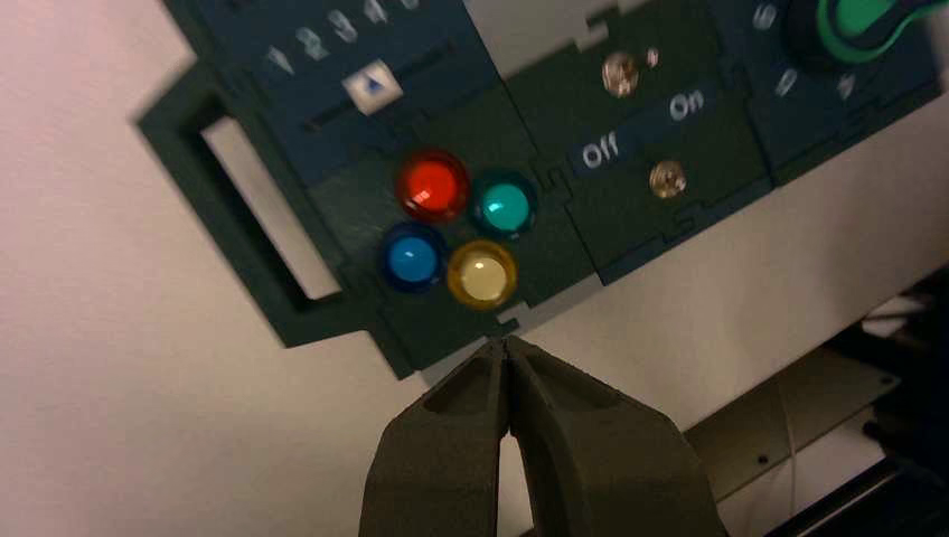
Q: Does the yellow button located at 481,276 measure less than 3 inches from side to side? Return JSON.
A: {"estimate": true}
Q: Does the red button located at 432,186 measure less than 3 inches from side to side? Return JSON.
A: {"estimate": true}
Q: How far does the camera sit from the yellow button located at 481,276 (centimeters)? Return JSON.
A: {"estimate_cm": 22.1}
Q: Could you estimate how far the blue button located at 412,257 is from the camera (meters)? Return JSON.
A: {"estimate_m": 0.215}
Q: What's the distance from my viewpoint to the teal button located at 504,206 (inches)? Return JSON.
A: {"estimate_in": 8.5}
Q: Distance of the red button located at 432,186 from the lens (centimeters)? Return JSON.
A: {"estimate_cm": 21.0}
